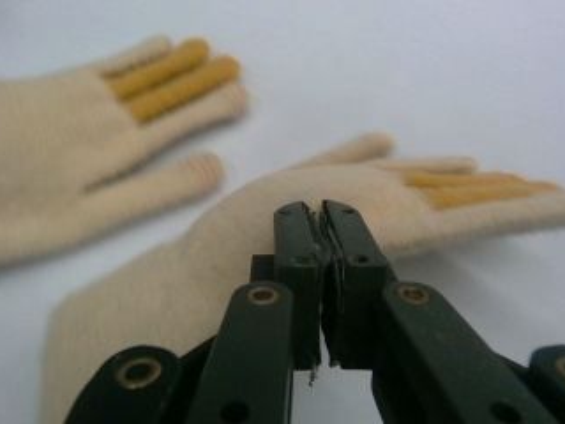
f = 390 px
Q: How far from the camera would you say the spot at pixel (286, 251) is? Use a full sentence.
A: In camera coordinates, the spot at pixel (286, 251) has a depth of 0.085 m.
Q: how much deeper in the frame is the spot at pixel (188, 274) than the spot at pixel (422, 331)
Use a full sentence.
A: The range offset of the spot at pixel (188, 274) beyond the spot at pixel (422, 331) is 0.094 m.
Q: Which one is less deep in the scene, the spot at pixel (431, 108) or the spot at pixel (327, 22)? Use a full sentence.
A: Checking the spot at pixel (431, 108) against the spot at pixel (327, 22), the one with less depth is the spot at pixel (431, 108).
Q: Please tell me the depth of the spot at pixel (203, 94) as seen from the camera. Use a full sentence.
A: The spot at pixel (203, 94) sits 0.205 m from the camera.
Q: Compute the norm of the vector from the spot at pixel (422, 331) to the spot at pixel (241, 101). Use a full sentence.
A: As the crow flies, the spot at pixel (422, 331) to the spot at pixel (241, 101) is 0.170 m.
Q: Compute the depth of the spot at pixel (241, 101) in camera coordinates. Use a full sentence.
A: The camera is separated from the spot at pixel (241, 101) by 0.206 m.
